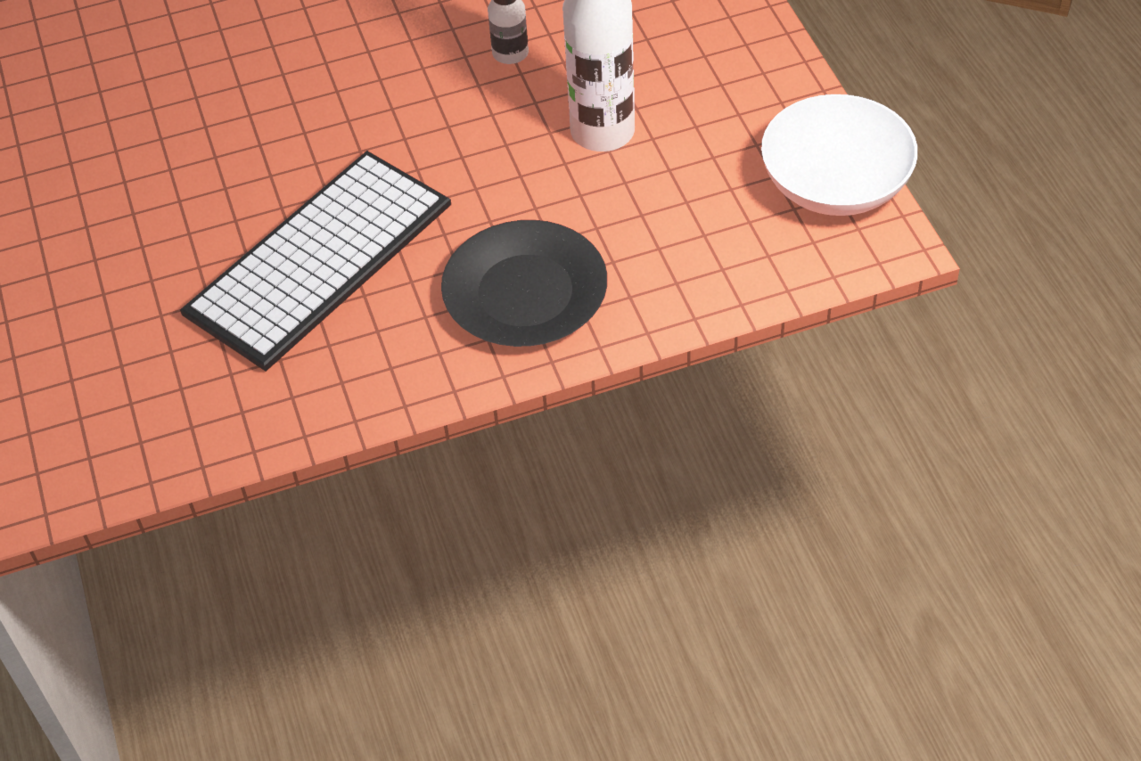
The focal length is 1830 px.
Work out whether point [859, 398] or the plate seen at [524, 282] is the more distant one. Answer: Point [859, 398].
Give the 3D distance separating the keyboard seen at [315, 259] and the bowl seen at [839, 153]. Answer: Approx. 0.61 meters.
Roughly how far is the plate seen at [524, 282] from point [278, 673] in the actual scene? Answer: Approx. 0.83 meters.
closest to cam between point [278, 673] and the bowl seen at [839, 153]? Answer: The bowl seen at [839, 153].
